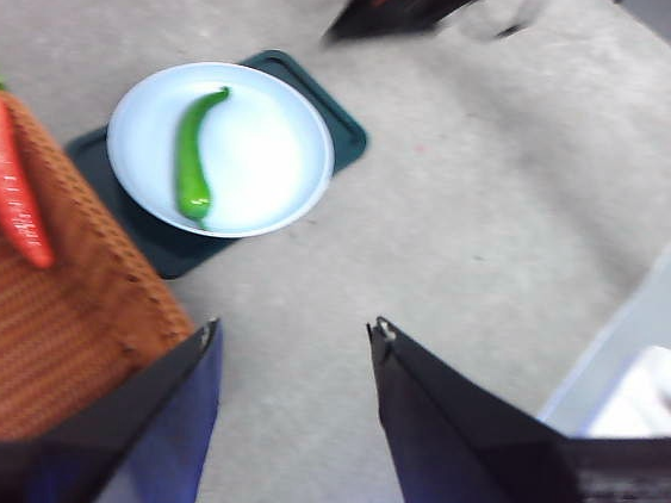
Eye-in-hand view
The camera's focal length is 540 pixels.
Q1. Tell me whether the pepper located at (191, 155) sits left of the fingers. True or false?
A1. true

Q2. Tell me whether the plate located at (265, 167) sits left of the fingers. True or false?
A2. true

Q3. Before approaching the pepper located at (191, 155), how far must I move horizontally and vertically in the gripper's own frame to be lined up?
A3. 96 mm left / 37 mm down

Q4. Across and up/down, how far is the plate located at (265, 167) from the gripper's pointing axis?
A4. 32 mm left / 56 mm down

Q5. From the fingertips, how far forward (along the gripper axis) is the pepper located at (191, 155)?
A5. 360 mm

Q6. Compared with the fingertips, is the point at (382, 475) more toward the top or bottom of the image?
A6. bottom

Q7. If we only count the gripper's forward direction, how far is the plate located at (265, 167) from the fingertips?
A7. 390 mm

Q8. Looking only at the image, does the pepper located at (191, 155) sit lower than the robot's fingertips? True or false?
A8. false

